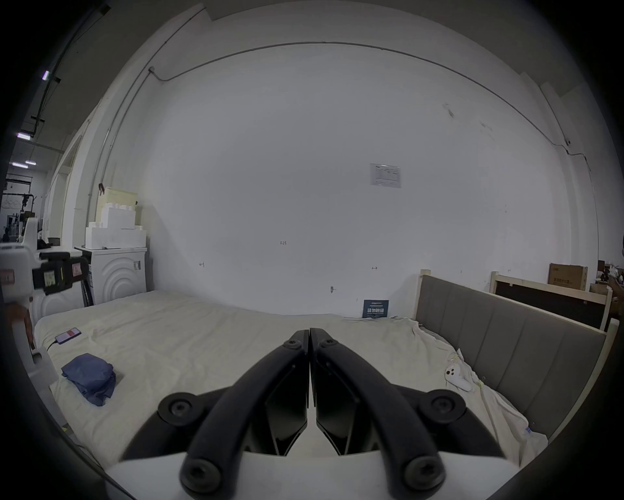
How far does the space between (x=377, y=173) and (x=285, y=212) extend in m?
0.687

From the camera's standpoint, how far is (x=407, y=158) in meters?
1.130

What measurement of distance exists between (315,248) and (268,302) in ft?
1.585

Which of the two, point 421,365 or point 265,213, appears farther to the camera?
point 265,213

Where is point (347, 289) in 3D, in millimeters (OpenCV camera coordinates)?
(233, 258, 1179)

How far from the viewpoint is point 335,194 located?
1170 millimetres

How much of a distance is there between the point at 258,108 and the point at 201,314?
1.567m

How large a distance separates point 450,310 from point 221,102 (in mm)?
2260

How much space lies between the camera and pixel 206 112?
120.4 cm

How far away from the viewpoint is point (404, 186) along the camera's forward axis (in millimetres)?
1140

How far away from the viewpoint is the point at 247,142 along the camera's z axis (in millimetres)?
1190

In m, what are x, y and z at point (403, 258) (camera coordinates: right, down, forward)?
(0.618, 0.058, 1.152)

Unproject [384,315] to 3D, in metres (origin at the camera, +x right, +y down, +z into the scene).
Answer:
(0.499, 0.452, 1.164)

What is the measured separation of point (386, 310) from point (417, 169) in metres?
1.039

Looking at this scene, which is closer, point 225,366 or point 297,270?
point 225,366

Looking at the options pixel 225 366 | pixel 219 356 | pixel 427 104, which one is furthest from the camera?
pixel 427 104

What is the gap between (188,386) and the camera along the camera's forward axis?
37.8 centimetres

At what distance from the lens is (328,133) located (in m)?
1.157

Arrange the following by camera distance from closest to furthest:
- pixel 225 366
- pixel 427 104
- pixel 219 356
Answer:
pixel 225 366 < pixel 219 356 < pixel 427 104

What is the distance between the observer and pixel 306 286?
1.193 metres

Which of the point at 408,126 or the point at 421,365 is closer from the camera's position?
the point at 421,365

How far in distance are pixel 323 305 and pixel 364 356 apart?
21.74 inches

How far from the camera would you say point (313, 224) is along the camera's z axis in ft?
3.883
